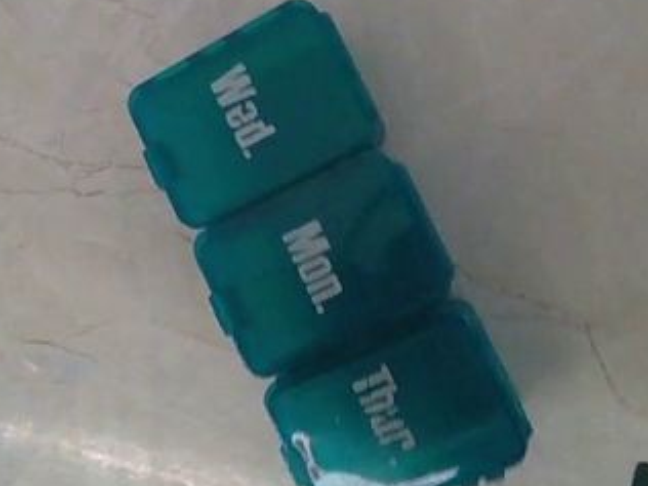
- Could you estimate how far the teal pill box @ [331, 267] is from the camera?
(1) 29.3 centimeters (2) 13.8 centimeters (3) 62.4 centimeters
- (2)
- Give me the range from the camera to the spot at [42, 402].
(1) 17.6 centimeters (2) 25.3 centimeters (3) 52.8 centimeters (4) 36.6 centimeters
- (1)
- distance from camera to the spot at [567, 222]?
(1) 32.3 centimeters (2) 15.0 centimeters
- (2)
- Find the distance between the teal pill box @ [331, 267] and the spot at [222, 177].
(1) 4.1 centimeters (2) 2.5 centimeters
- (2)
- How far away does the spot at [386, 27] sit from the point where this was shot?
(1) 28.0 centimeters (2) 50.9 centimeters (3) 8.5 centimeters (4) 15.4 centimeters
- (4)
- Going by depth from the camera, is the spot at [62, 339] the nearer one relative to the spot at [222, 177]?
(1) Yes (2) No
- (2)
